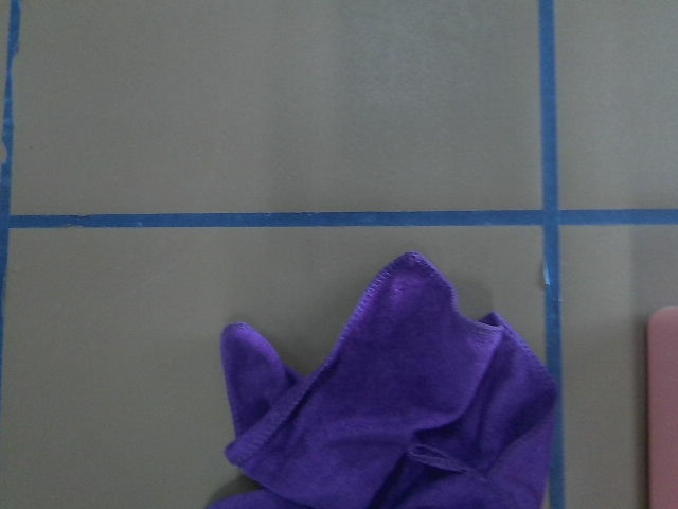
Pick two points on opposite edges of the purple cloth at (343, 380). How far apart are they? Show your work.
True size ≈ 21.8 cm
Edges: (225, 380), (553, 380)
Size in the image = 553 - 225 = 328 px
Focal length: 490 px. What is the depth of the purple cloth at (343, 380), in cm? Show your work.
Distance = focal length · true size / size in the image = 490 · 21.8 / 328 = 32.6 cm
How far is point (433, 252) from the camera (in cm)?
33.2
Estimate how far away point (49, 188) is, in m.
0.372
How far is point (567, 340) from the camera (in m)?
0.318
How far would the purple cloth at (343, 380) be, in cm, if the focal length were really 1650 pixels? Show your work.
Distance = focal length · true size / size in the image = 1650 · 21.8 / 328 = 109.7 cm
